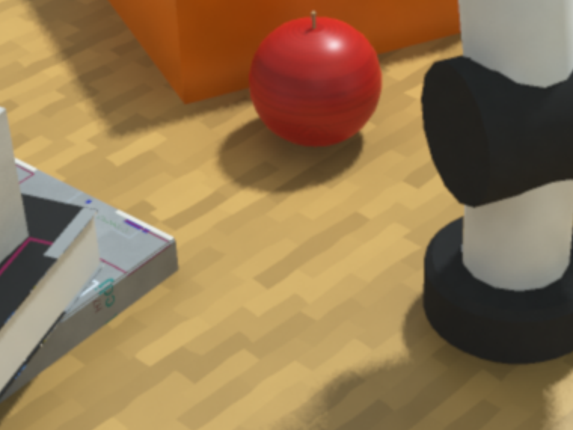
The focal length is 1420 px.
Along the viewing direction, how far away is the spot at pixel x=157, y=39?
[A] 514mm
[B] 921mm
[B]
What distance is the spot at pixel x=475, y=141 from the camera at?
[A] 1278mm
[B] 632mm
[B]
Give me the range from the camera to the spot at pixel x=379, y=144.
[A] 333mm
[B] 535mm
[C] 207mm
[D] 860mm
[D]
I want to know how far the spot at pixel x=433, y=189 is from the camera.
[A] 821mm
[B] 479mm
[A]
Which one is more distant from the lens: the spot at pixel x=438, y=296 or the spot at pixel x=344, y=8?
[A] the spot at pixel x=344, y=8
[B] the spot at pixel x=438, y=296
[A]
